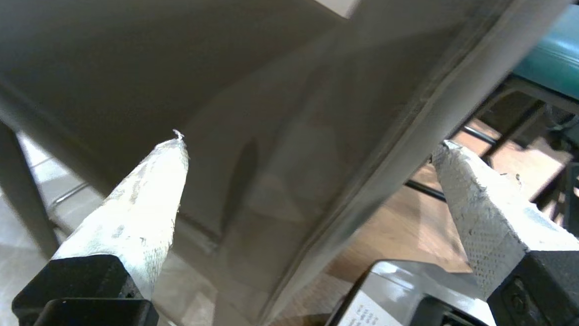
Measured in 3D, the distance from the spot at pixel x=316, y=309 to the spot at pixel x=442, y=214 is 23in.
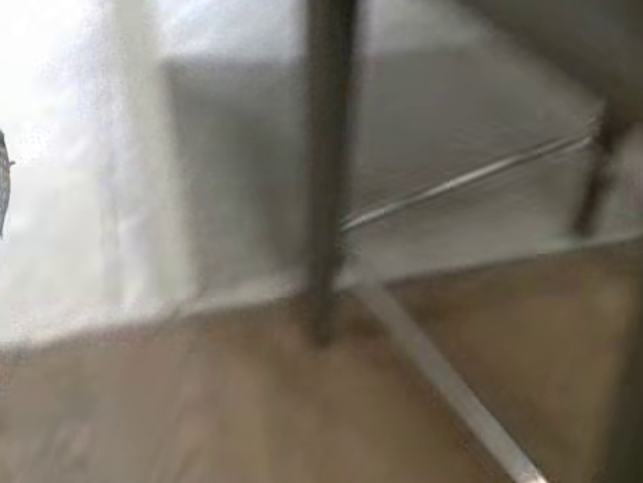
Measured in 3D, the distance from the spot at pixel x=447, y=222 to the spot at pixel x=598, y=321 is 9in.
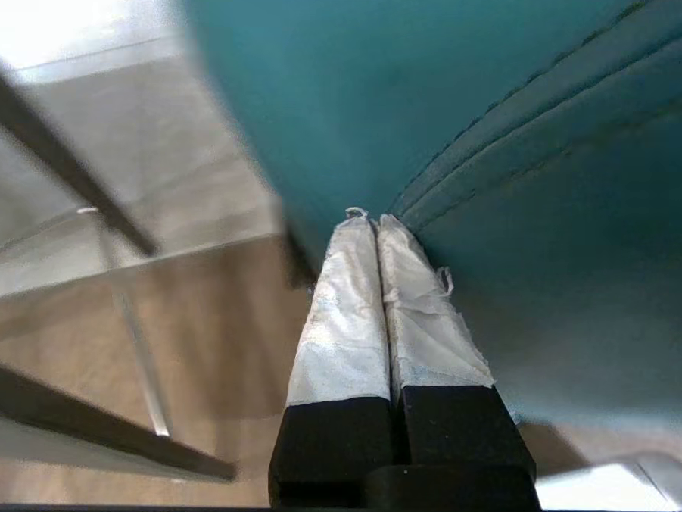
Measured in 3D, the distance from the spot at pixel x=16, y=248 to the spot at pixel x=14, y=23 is 26in.
